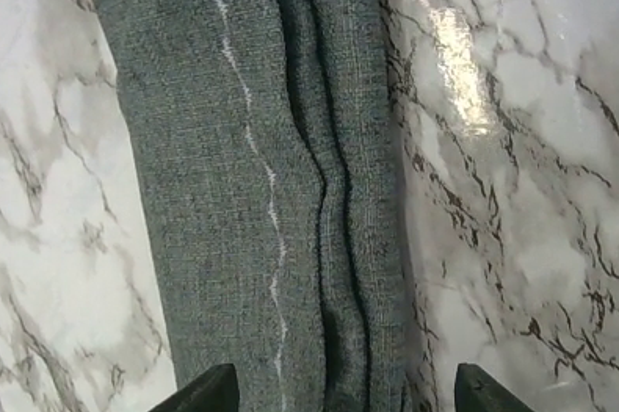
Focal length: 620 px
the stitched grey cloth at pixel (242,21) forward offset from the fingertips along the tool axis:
7.2 cm
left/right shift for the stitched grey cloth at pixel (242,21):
2.6 cm to the left
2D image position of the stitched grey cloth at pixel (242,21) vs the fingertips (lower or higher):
higher
